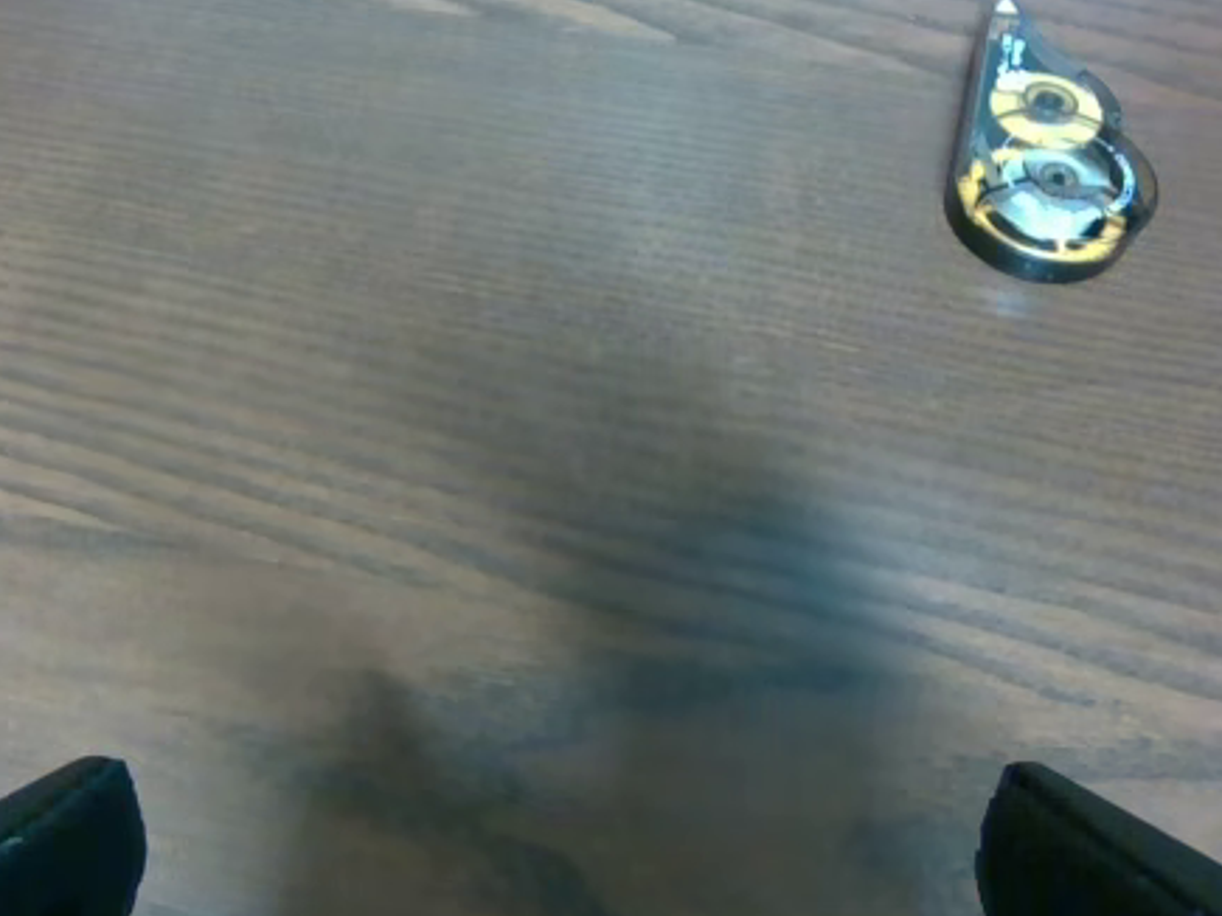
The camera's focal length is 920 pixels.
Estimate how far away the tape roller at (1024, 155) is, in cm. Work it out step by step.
Real span ≈ 5.6 cm
Endpoints: (966, 101), (1125, 248)
Span in pixels = √((1125 - 966)² + (248 - 101)²) = 217 px
Depth = focal length · real span / span in pixels = 920 · 5.6 / 217 = 23.7 cm
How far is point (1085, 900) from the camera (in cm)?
7.7
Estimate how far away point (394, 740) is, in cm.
17.5
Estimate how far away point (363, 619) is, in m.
0.186
